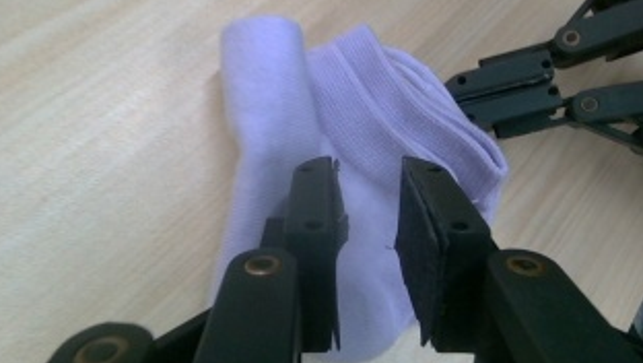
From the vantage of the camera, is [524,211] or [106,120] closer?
[106,120]

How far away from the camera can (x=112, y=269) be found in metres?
0.125

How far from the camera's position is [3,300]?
114 mm

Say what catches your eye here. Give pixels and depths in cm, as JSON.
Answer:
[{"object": "folded lilac sock", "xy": [351, 95], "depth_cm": 11.7}]

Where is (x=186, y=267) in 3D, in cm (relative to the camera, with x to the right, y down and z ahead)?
(-4.0, 2.5, 13.2)

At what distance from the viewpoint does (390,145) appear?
0.118 metres

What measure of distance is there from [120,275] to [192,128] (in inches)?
1.86

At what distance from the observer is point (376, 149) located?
119 mm

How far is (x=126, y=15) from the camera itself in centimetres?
13.7

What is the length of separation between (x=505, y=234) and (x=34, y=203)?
0.162 metres

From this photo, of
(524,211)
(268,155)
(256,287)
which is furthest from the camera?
(524,211)

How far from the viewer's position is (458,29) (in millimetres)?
187

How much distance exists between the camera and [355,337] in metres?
0.134

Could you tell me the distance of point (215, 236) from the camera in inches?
5.37

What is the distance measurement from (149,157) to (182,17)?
48mm

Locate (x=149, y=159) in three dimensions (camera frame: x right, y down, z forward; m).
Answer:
(-0.051, -0.006, 0.133)
